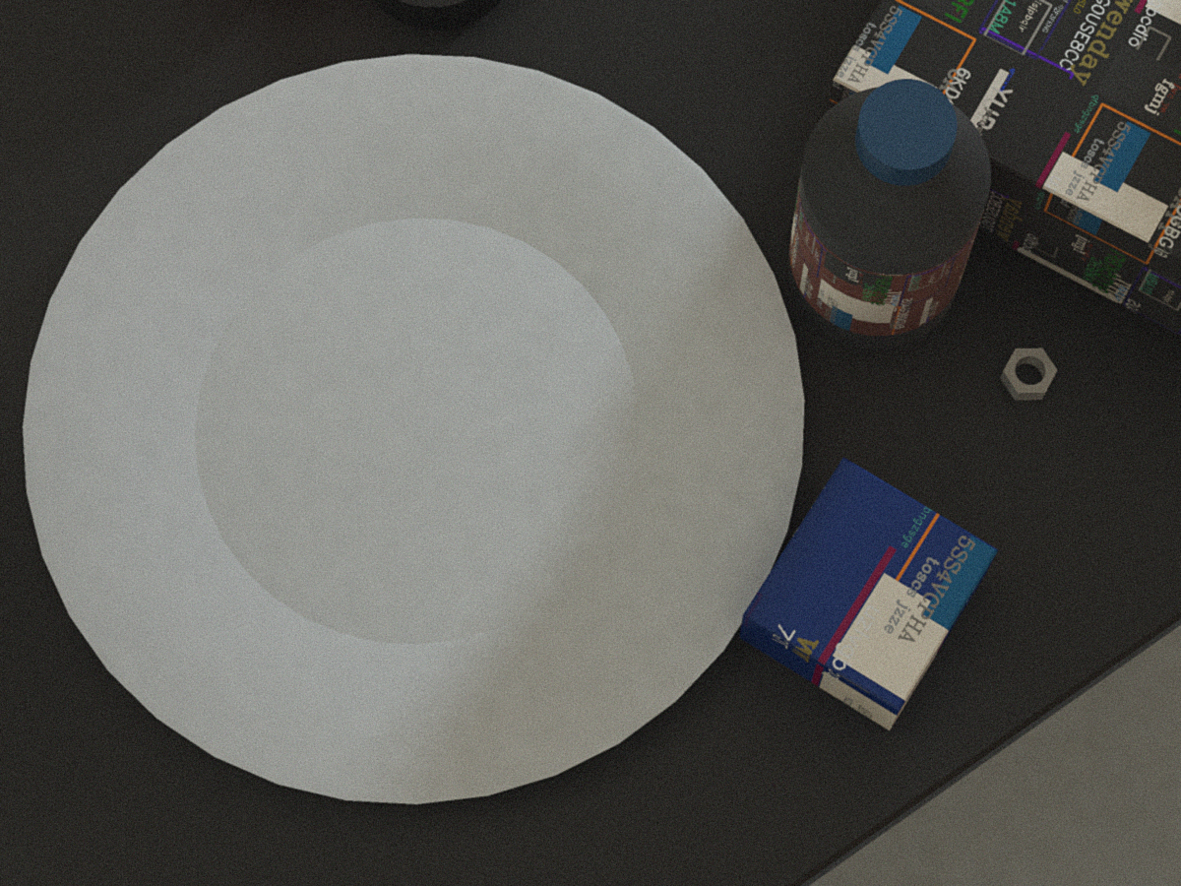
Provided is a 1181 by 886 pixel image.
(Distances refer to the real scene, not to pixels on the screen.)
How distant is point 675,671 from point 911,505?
0.311 feet

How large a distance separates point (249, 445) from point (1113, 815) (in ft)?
2.511

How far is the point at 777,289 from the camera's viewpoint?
2.953 ft

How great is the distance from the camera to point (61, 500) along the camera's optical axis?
34.90 inches

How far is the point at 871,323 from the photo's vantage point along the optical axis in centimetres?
88.7

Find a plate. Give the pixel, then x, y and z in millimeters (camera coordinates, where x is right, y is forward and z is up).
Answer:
(413, 428), at (-61, 904, 5)

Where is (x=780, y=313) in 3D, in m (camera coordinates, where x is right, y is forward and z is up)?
(0.065, 0.898, 0.044)

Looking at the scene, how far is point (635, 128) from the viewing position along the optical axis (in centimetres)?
91.8

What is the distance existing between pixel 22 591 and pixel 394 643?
0.129m

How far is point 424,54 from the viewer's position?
948 millimetres

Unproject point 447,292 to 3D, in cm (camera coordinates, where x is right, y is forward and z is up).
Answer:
(-5.0, 91.8, 5.2)

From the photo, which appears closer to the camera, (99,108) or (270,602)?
(270,602)

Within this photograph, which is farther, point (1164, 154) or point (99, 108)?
point (99, 108)

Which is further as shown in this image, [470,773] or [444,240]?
[444,240]

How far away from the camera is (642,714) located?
0.860 metres

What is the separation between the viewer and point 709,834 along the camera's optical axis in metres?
0.867

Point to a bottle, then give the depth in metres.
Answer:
(887, 214), 0.818 metres

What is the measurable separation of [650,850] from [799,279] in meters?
0.199

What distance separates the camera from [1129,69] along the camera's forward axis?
0.875m
